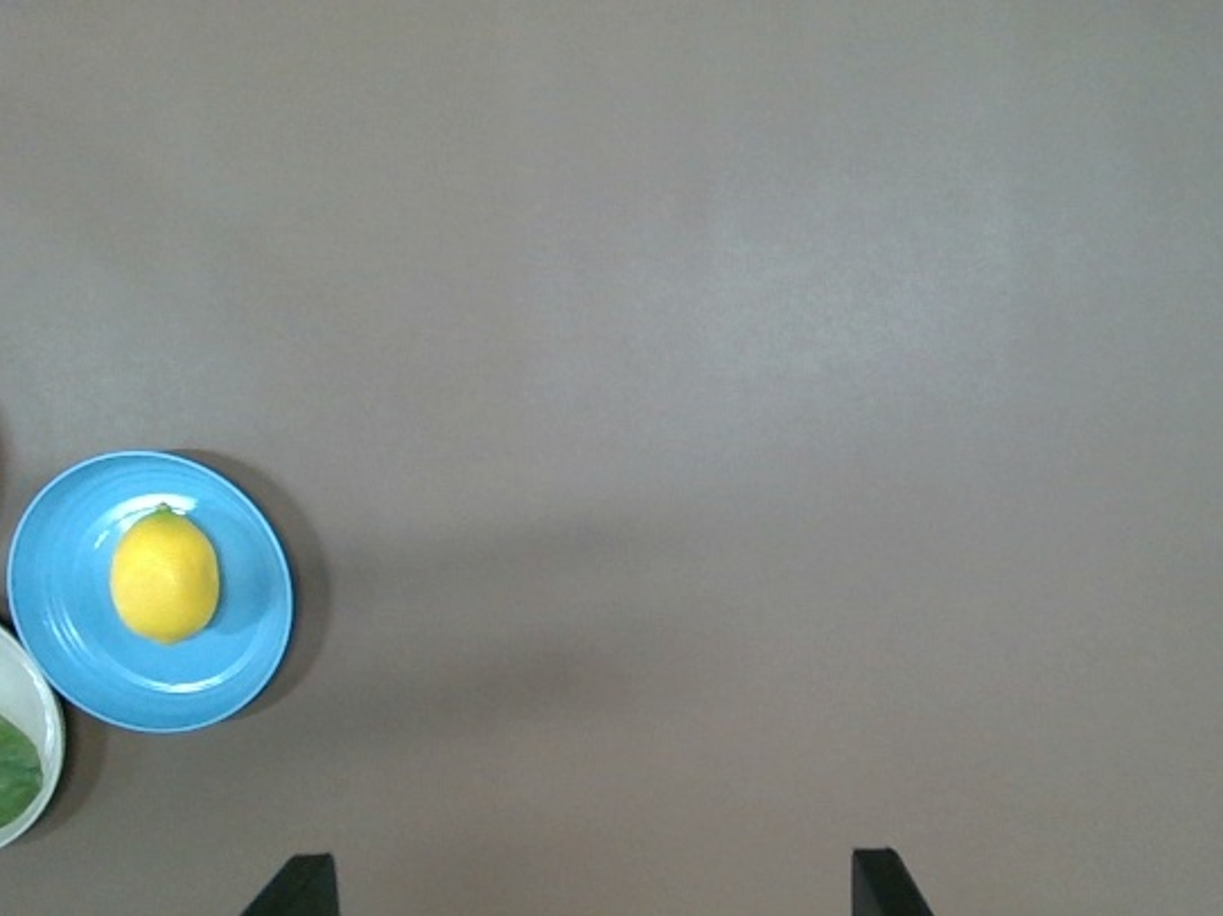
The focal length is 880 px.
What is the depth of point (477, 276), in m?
0.58
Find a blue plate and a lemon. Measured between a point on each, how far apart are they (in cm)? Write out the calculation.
Blue plate: at (233, 655), depth: about 61.7 cm
Lemon: at (165, 576), depth: about 55.5 cm
Gap across the image: about 6.0 cm
Depth gap = 61.7 - 55.5 = 6.2 cm
Straight-line distance = sqrt(gap across the image^2 + depth gap^2) = sqrt(6.0^2 + 6.2^2) = 8.6 cm
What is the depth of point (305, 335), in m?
0.59
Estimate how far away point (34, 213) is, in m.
0.58
